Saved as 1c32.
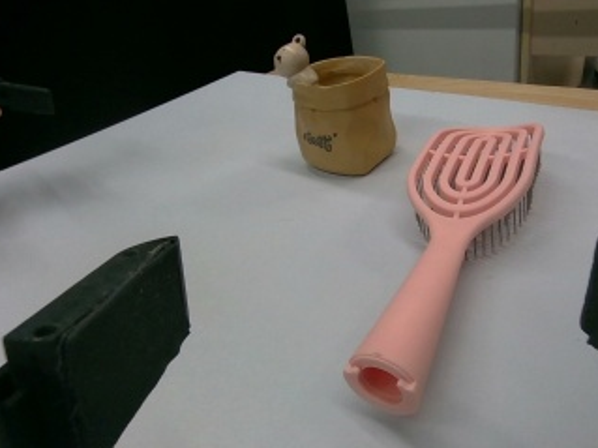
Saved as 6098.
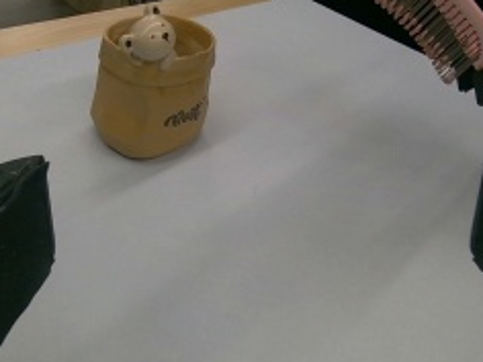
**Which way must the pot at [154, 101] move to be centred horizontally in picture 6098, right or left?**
Right.

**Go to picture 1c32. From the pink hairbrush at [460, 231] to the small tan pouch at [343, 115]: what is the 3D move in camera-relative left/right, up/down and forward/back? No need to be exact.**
Left by 0.06 meters, then up by 0.08 meters, then forward by 0.09 meters.

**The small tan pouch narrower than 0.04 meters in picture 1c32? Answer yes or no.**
No.

